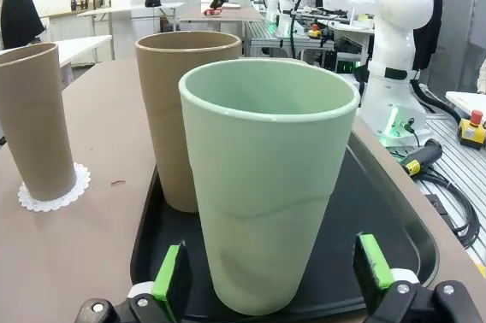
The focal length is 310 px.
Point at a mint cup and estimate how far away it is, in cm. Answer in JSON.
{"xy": [267, 189], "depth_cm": 12.9}
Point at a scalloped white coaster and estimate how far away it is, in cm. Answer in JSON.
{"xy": [56, 205], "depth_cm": 27.4}
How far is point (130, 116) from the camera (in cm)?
47.1
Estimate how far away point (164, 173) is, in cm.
26.7
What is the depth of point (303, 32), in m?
2.208
